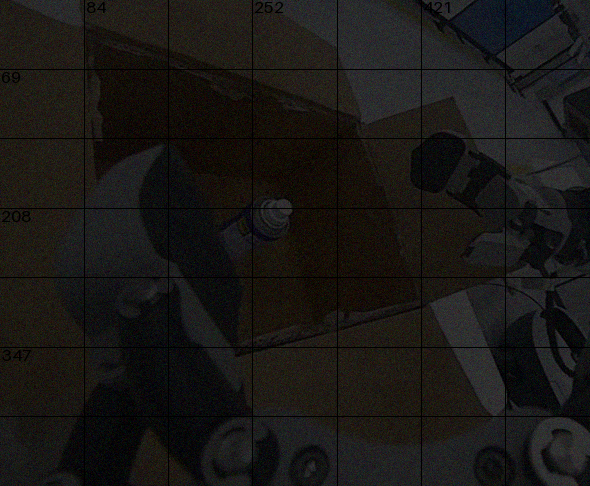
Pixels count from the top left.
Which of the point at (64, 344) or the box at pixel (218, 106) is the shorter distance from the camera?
Closer: the point at (64, 344)
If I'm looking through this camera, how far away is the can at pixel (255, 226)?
It's about 444 millimeters away.
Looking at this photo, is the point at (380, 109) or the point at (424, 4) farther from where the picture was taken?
The farther one is the point at (424, 4).
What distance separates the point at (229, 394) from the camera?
Estimated at 81 millimeters.
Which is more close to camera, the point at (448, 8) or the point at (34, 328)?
The point at (34, 328) is nearer.
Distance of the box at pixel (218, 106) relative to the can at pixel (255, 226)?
Best guess: 120 millimeters.
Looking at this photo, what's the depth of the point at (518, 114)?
The camera is 4537 millimeters from the point at (518, 114).
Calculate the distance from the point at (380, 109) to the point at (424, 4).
My estimate is 1743 millimeters.
